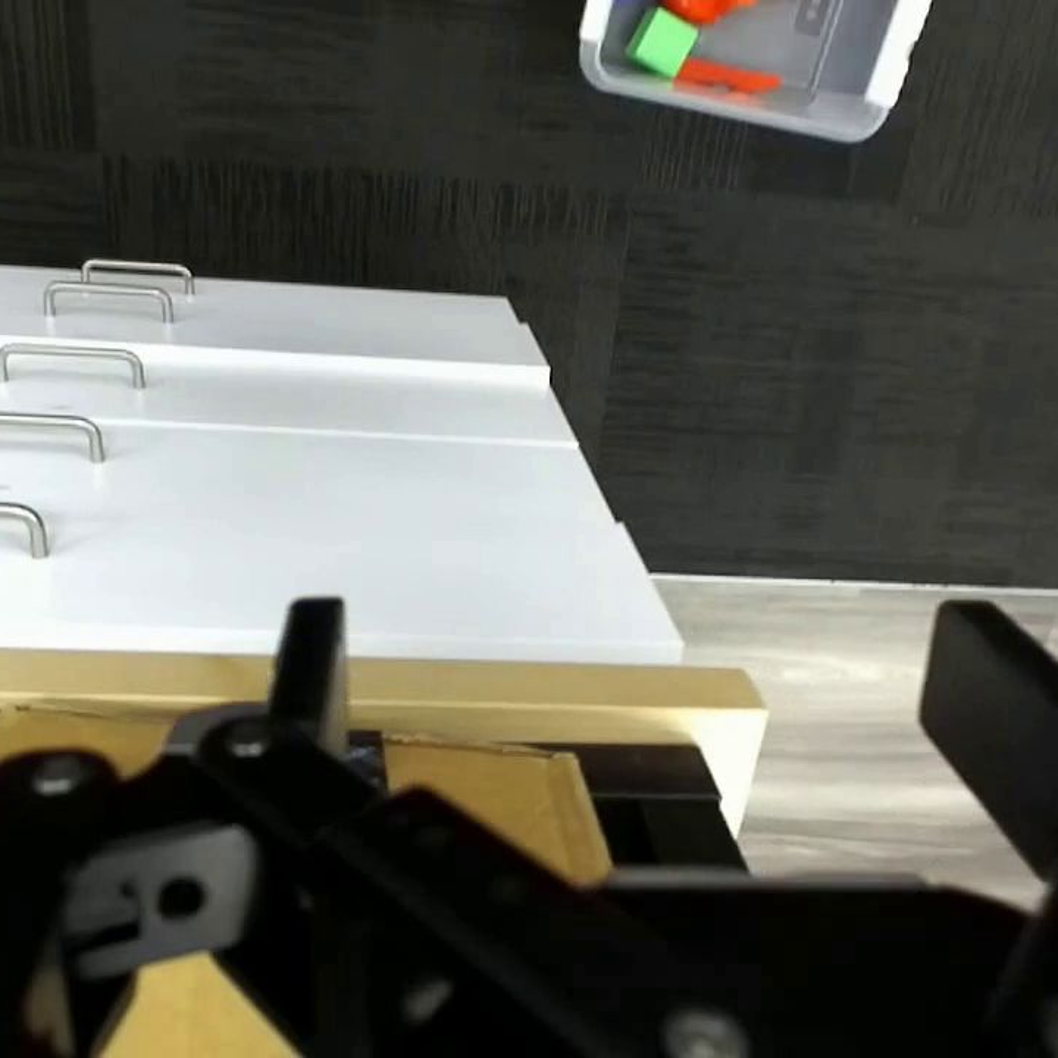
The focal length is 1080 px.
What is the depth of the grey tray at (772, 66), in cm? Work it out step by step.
Real span ≈ 34.1 cm
Edge pixels: (582, 72), (905, 72)
Apparent span = 905 − 582 = 323 px
Depth = focal length × real span ÷ apparent span = 1080 × 34.1 ÷ 323 = 114.0 cm
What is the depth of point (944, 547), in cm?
153.8
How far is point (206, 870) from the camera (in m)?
0.114
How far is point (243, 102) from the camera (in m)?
1.209
